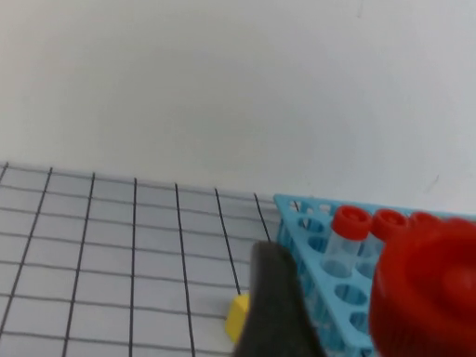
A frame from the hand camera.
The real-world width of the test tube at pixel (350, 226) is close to one inch.
